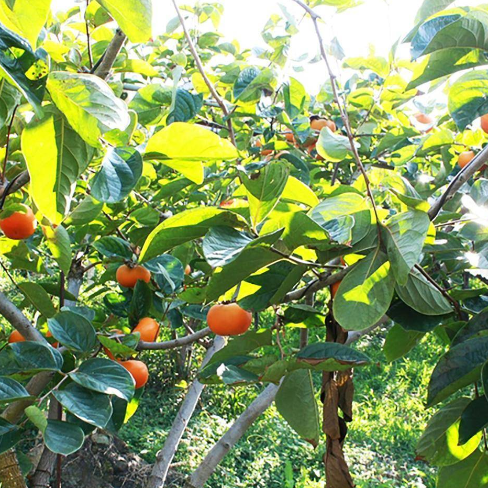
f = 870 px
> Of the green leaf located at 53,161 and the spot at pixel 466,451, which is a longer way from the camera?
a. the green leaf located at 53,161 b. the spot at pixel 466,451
b.
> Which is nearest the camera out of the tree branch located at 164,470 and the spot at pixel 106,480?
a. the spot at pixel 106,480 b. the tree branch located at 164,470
b.
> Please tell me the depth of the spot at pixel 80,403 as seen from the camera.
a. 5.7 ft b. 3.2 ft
a.
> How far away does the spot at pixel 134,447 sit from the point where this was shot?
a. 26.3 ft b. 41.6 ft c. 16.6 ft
c.
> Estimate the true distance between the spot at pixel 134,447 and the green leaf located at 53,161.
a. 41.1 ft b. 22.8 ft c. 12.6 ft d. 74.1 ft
c.
